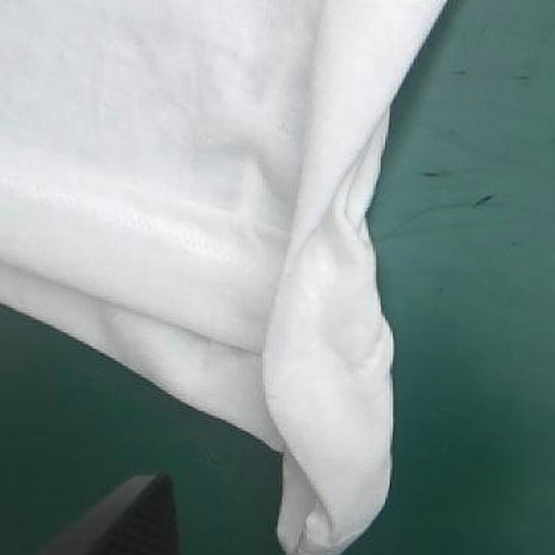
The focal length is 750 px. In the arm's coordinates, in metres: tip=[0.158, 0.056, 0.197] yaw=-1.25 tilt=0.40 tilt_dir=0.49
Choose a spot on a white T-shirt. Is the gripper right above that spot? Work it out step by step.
White T-shirt: pixel (140, 173)
Spot straight below the gripper: (386, 446)
Error right in the picture ≈ -0.082 m
Error up in the picture ≈ 0.085 m
Picture right, in the arm's axes = (cos(yaw), sin(yaw)) = (cos(-1.25), sin(-1.25)) = (0.315, -0.949)
Picture up, in the arm's axes = (-sin(yaw), cos(yaw)) = (0.949, 0.315)
Move = error right × picture right + error up × picture up = -0.082 × (0.315, -0.949) + 0.085 × (0.949, 0.315) = (0.055, 0.105) m
Target = tip + move = (0.158, 0.056) + (0.055, 0.105) = (0.213, 0.161) m
Distance to move = √(0.055² + 0.105²) = 0.119 m
Lined up (within 0.02 m)? 0.119 ≥ 0.02, so no
